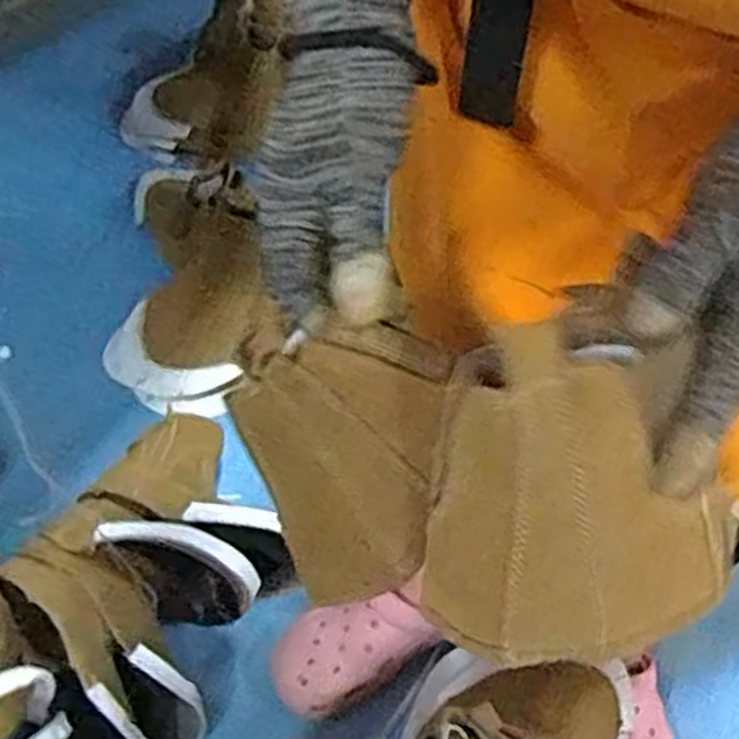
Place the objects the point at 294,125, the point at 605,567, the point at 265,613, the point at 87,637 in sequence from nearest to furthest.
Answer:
the point at 605,567
the point at 294,125
the point at 87,637
the point at 265,613

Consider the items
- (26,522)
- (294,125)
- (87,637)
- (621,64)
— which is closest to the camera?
(294,125)

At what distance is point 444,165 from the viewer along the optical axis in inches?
20.67

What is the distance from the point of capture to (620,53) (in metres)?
0.430

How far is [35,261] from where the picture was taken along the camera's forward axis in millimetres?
1539

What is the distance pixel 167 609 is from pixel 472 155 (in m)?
0.601

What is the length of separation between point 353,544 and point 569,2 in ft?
0.902

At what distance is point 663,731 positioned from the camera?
841 millimetres

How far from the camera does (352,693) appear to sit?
0.906m

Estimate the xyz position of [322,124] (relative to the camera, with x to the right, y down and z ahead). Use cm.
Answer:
(-1.8, -9.7, 37.2)

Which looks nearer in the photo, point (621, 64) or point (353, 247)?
point (353, 247)

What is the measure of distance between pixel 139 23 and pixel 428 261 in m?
1.240

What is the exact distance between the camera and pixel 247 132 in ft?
4.984

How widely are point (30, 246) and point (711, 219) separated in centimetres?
138.0

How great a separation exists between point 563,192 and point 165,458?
64.3 centimetres

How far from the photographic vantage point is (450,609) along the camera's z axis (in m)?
0.377

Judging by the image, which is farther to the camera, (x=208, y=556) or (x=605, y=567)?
(x=208, y=556)

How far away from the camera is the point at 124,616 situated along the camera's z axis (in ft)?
2.789

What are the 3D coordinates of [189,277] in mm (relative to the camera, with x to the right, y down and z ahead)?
(-246, -121, 1253)

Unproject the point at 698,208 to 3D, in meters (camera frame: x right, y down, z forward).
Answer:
(0.131, -0.063, 0.352)

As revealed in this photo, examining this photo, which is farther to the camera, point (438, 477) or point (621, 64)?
point (621, 64)

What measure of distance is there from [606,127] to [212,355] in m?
0.825

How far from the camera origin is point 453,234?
1.744ft
